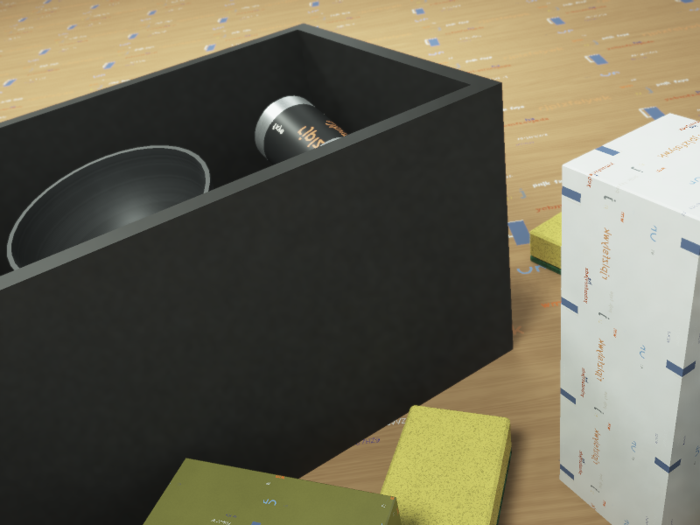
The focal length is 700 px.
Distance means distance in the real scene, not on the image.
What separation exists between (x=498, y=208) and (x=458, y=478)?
180 millimetres

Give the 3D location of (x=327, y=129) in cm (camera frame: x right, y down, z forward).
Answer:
(-1.7, -10.1, 53.3)

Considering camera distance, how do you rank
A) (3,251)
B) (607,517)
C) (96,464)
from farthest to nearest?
1. (3,251)
2. (607,517)
3. (96,464)

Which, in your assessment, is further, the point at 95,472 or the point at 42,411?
the point at 95,472

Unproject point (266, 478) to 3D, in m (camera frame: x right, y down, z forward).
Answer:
(-0.046, 0.119, 0.385)

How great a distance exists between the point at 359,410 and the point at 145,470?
149 mm

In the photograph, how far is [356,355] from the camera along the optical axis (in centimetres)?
46.2

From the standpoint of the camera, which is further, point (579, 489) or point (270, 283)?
point (579, 489)

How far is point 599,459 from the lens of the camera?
1.301 ft

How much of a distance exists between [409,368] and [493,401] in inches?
2.72

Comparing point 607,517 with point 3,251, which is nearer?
point 607,517

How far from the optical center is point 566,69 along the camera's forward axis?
102.6 centimetres

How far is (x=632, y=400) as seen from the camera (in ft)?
1.15

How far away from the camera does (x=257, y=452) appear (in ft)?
1.48

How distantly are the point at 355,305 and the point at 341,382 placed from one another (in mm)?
58

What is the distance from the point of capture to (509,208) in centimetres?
72.9

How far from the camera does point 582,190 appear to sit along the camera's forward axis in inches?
12.52

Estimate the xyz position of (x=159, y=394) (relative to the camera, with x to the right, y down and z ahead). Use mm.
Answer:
(-107, 74, 391)

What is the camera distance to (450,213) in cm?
45.5

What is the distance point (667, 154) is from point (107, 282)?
0.893ft

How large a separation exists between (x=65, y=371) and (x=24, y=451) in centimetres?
4.9

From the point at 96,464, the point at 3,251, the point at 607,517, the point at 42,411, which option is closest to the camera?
the point at 42,411

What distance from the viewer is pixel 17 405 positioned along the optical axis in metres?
0.35
